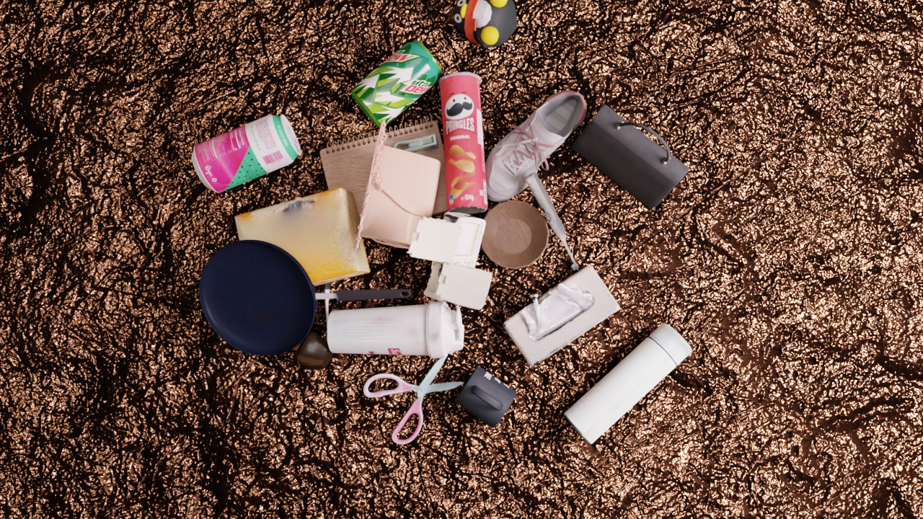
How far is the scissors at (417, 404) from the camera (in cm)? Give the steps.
Edges: (376, 397), (442, 357)
True size across the view: about 13.1 cm
Size in pixels = sqrt((442 - 376)^2 + (397 - 357)^2) = 77 px
Focal length: about 660 px
Depth = focal length * true size / size in pixels = 660 * 13.1 / 77 = 112.3 cm
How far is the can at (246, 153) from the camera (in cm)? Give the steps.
Edges: (196, 173), (295, 133)
True size across the view: about 18.2 cm
Size in pixels = sqrt((295 - 196)^2 + (173 - 133)^2) = 107 px
Depth = focal length * true size / size in pixels = 660 * 18.2 / 107 = 112.3 cm
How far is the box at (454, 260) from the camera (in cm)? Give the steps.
Edges: (456, 212), (456, 304)
True size across the view: about 14.4 cm
Size in pixels = 304 - 212 = 92 px
Depth = focal length * true size / size in pixels = 660 * 14.4 / 92 = 103.3 cm
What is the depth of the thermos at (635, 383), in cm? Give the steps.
Edges: (576, 430), (680, 334)
True size across the view: about 23.2 cm
Size in pixels = sqrt((680 - 576)^2 + (430 - 334)^2) = 142 px
Depth = focal length * true size / size in pixels = 660 * 23.2 / 142 = 107.8 cm
